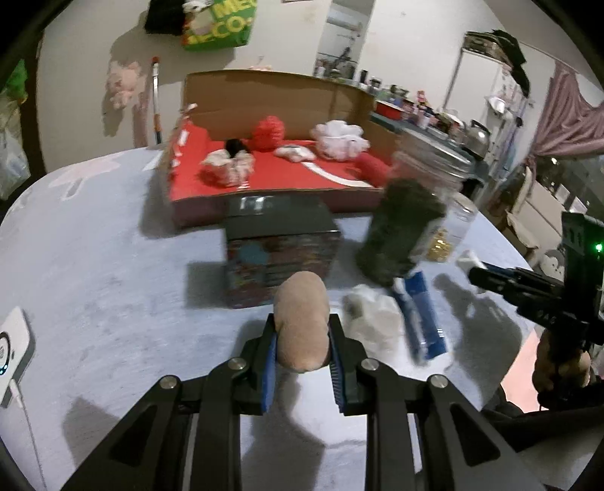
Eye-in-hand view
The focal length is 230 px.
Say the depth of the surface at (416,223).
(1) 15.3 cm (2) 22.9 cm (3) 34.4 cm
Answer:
1
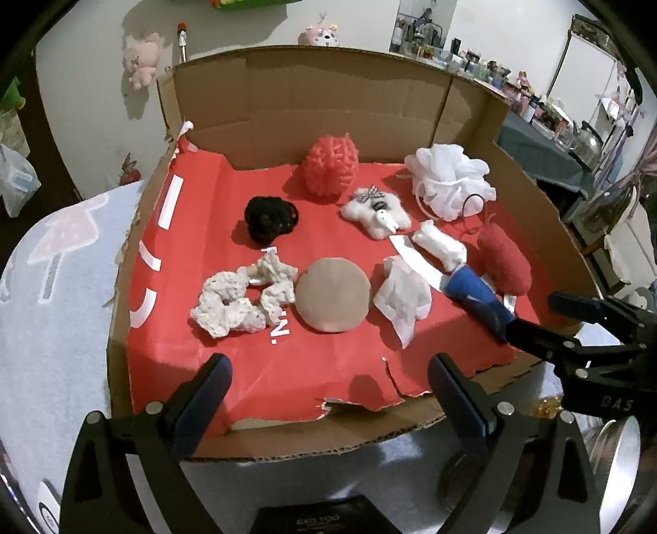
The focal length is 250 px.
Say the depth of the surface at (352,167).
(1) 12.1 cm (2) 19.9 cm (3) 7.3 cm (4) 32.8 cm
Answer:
2
